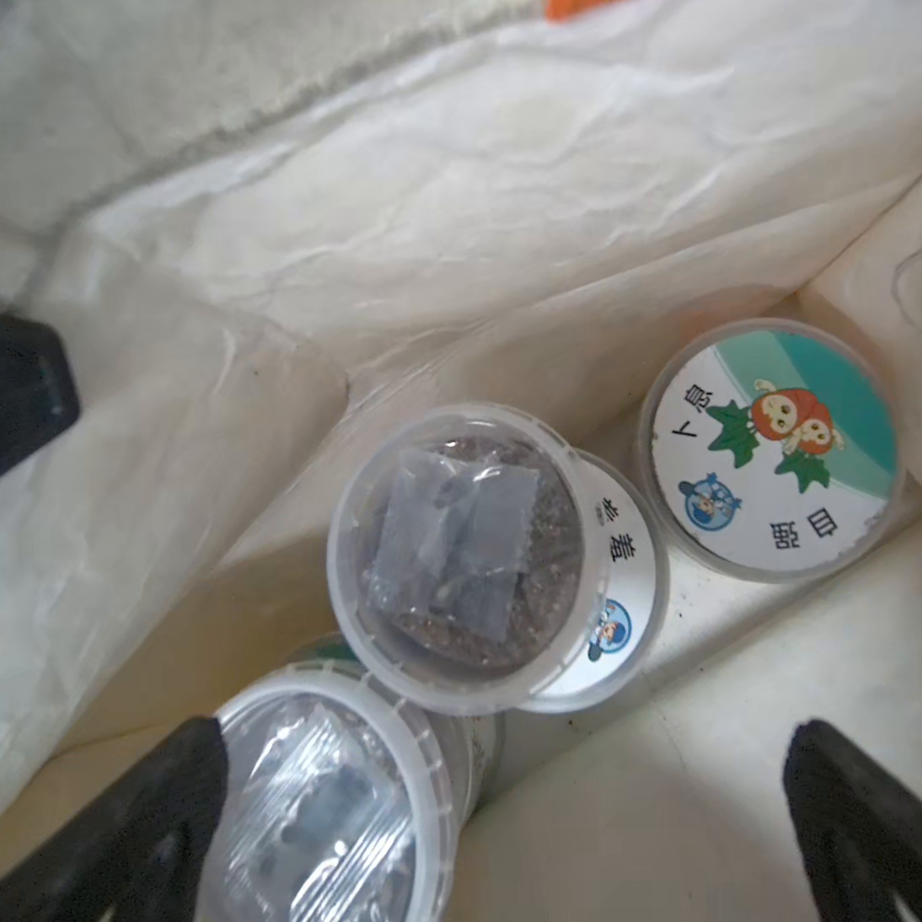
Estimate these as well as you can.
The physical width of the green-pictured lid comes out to 8 cm.
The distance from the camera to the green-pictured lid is 19 cm.
